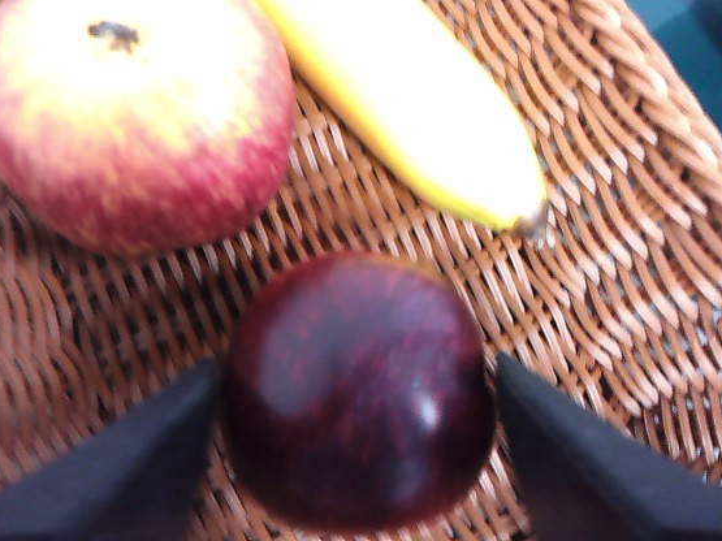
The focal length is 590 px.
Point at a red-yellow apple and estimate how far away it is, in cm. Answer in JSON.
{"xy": [129, 92], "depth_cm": 11.6}
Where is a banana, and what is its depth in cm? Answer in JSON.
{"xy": [375, 61], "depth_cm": 15.4}
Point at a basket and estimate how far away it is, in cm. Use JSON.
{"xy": [609, 177], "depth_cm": 15.7}
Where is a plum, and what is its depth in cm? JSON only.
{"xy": [355, 392], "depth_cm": 10.3}
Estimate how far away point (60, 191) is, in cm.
12.0
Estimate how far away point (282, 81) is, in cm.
13.7
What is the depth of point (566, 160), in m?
0.164
